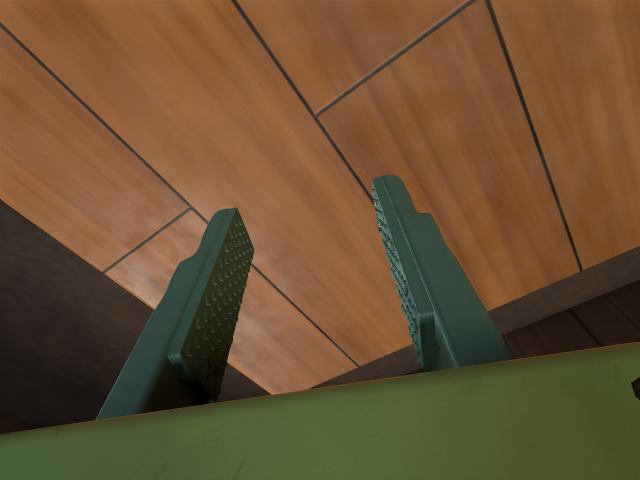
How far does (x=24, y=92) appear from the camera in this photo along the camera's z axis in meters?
0.221

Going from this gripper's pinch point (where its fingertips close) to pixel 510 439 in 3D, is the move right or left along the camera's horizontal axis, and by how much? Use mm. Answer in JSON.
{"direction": "right", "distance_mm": 26}

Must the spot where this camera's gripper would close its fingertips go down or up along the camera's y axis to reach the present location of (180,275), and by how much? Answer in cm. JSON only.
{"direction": "down", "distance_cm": 2.5}

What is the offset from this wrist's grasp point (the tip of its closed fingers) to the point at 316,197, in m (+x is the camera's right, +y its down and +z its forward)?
(0.002, -0.019, 0.121)

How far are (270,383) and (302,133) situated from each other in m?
0.298

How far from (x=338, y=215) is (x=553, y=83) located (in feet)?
0.556

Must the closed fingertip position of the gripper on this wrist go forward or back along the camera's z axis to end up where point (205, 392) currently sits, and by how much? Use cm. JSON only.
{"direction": "back", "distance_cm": 6.0}

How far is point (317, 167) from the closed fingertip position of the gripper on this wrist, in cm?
11.4

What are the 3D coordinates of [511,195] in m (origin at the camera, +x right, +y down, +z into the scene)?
(0.151, -0.035, 0.268)

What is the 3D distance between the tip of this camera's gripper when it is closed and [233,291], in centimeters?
5.1

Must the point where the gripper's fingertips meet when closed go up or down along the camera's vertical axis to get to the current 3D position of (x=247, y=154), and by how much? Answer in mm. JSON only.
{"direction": "up", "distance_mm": 47}

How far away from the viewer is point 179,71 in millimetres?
215

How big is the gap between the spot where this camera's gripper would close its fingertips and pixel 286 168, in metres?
0.115

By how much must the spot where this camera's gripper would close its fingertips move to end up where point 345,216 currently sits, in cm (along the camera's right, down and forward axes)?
(2.5, -0.4, 13.1)

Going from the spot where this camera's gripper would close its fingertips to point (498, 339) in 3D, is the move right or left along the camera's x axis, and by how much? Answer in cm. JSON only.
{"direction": "right", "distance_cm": 3.7}

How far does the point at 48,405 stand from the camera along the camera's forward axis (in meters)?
1.687

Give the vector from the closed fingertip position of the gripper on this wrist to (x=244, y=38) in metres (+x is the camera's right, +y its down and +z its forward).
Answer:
(-0.041, -0.107, 0.060)

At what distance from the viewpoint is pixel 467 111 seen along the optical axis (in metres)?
0.231

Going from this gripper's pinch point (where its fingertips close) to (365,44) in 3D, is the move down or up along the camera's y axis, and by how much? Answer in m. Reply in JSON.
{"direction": "up", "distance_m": 0.105}

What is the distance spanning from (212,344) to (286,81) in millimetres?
183
